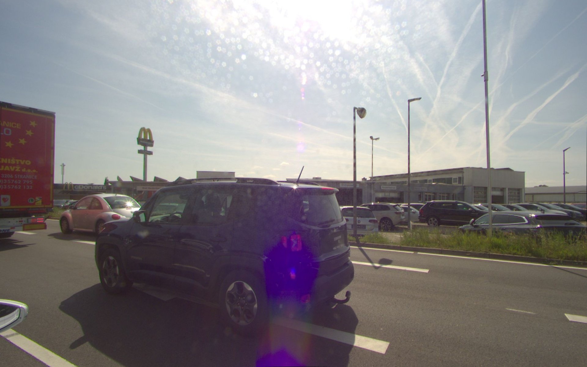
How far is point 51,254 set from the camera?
7243mm

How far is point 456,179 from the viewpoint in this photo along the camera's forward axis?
2135 inches

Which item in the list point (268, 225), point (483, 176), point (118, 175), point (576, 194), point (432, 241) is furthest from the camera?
point (576, 194)

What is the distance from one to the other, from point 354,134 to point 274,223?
696cm

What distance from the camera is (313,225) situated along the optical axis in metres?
3.17

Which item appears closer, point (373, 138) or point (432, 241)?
point (432, 241)

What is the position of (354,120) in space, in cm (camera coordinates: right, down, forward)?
(190, -206, 945)

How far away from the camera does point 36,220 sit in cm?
933

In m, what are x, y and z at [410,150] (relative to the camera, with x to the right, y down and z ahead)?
(7.49, -2.42, 19.35)

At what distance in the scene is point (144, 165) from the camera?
5315 centimetres

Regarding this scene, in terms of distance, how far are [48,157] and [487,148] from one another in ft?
43.3

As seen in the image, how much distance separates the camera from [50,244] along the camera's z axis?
8799 mm

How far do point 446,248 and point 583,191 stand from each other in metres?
76.0

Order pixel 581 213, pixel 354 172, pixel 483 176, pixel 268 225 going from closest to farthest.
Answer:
pixel 268 225, pixel 354 172, pixel 581 213, pixel 483 176

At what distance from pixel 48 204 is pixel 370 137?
35.6 metres

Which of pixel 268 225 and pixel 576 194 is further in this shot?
pixel 576 194

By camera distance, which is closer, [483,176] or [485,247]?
[485,247]

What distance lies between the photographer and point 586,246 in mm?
6757

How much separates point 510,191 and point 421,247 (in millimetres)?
59103

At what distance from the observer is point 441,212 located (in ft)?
61.2

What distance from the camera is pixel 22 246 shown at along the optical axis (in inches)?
334

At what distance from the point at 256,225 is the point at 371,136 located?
3847 centimetres

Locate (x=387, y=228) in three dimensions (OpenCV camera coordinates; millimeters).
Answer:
(6589, 2660, 21046)
